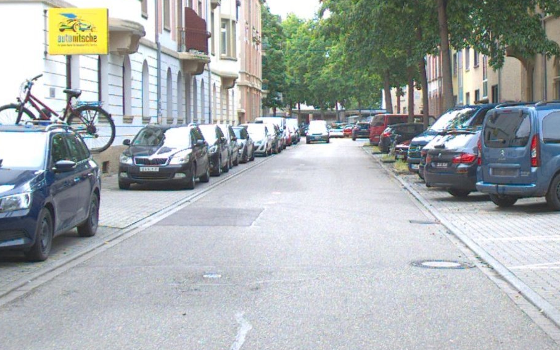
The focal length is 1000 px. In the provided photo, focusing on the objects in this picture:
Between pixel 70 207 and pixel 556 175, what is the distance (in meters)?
8.56

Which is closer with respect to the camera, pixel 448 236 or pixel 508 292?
pixel 508 292

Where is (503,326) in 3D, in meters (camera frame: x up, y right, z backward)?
(-1.14, 1.75, -7.75)

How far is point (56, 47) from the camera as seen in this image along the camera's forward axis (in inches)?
902

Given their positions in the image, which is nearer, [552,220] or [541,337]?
[541,337]

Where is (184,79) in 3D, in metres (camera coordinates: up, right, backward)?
(3.95, -4.13, -43.82)

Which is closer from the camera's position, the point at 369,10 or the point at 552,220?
the point at 552,220

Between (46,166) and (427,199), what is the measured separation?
10.8 meters

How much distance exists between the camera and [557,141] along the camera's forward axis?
55.5 feet

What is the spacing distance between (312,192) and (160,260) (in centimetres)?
1251

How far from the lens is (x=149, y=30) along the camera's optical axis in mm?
35924

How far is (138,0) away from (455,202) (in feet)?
43.9

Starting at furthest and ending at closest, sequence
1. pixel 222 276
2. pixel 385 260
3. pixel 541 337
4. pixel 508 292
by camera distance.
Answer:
pixel 385 260
pixel 222 276
pixel 508 292
pixel 541 337

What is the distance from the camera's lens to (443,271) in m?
10.9

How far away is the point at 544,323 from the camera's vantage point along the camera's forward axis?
794 cm

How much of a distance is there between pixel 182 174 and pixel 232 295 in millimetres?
14079

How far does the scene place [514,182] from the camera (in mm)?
17071

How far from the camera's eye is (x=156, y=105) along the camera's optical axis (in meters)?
36.9

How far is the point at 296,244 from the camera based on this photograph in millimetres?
13596

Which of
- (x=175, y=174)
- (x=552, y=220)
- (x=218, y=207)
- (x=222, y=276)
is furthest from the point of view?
(x=175, y=174)

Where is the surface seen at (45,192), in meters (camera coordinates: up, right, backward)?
(-0.18, -2.60, -11.37)

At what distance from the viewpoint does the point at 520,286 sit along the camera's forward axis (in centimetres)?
981

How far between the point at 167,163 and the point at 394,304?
14.8 m
